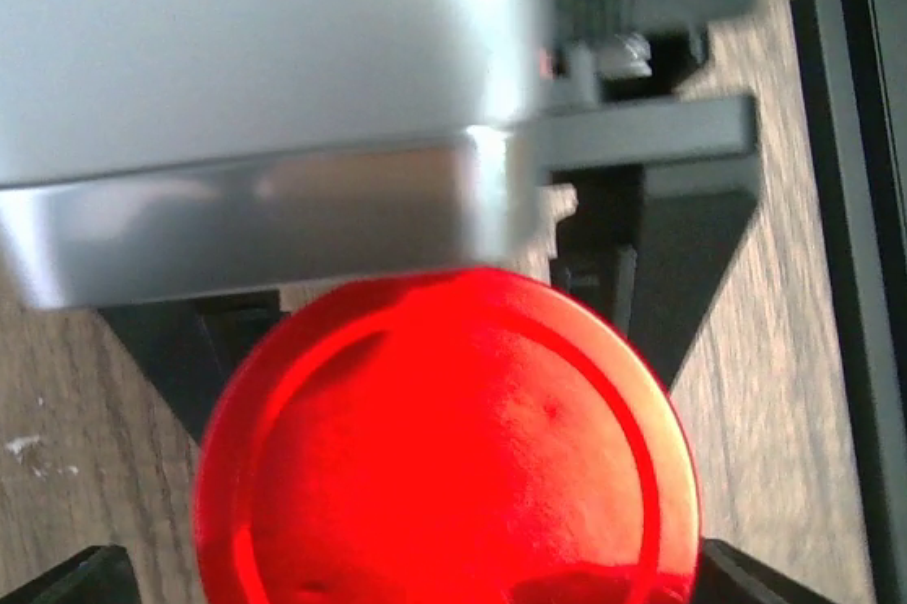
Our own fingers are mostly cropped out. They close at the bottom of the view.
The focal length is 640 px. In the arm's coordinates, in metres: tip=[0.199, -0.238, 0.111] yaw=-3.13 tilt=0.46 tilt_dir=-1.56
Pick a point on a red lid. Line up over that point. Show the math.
Red lid: pixel (449, 525)
Where the gripper would land: (407, 583)
Offset right in the image ≈ 0.005 m
Offset up in the image ≈ 0.013 m
Image right, in the arm's axes = (cos(yaw), sin(yaw)) = (cos(-3.13), sin(-3.13)) = (-1.000, -0.012)
Image up, in the arm's axes = (-sin(yaw), cos(yaw)) = (0.012, -1.000)
Move = offset right × image right + offset up × image up = 0.005 × (-1.000, -0.012) + 0.013 × (0.012, -1.000) = (-0.005, -0.013) m
Goal = tip + move = (0.199, -0.238) + (-0.005, -0.013) = (0.194, -0.251) m
Length of the move = √((-0.005)² + (-0.013)²) = 0.014 m
Lined up before the move (within 0.02 m)? 0.014 < 0.02, so yes
